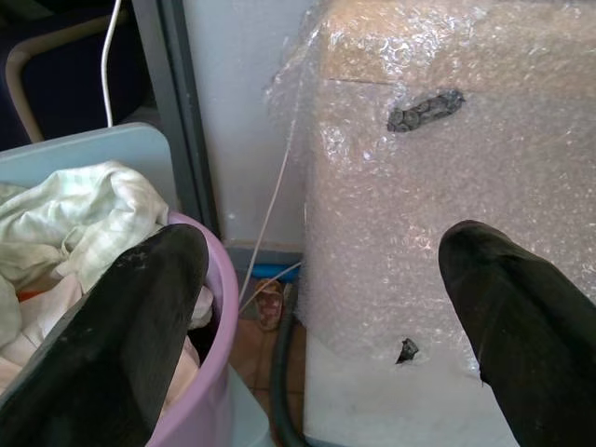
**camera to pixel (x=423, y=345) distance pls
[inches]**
Its depth is about 14.4 inches.

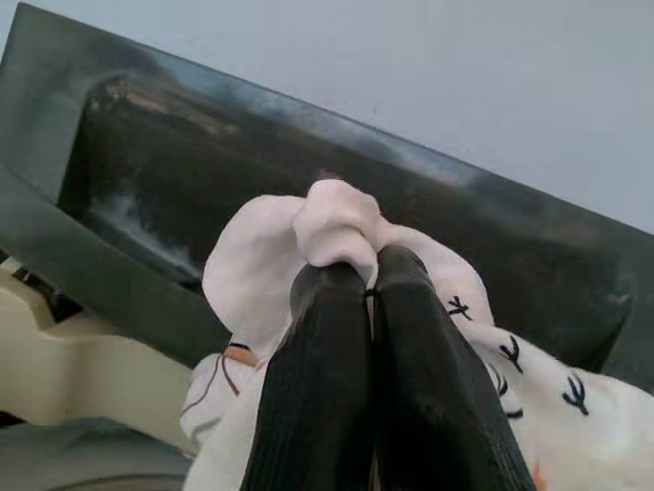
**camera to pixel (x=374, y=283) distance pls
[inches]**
Its depth is about 3.0 inches.

